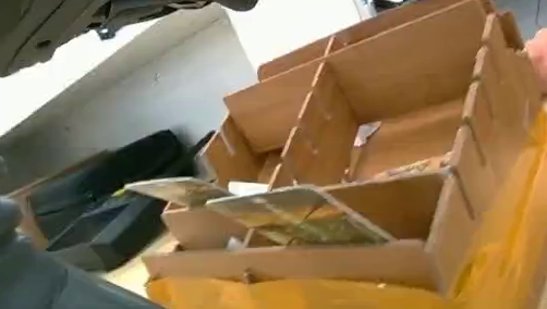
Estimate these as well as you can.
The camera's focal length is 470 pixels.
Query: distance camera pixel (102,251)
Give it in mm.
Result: 569 millimeters
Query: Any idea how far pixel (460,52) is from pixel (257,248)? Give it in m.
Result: 0.141 meters
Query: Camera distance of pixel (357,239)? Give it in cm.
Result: 16.8 centimeters
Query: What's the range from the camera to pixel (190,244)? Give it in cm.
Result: 29.4 centimeters
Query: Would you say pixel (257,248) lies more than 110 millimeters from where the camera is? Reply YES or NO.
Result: YES
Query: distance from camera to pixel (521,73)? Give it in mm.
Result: 224 millimeters
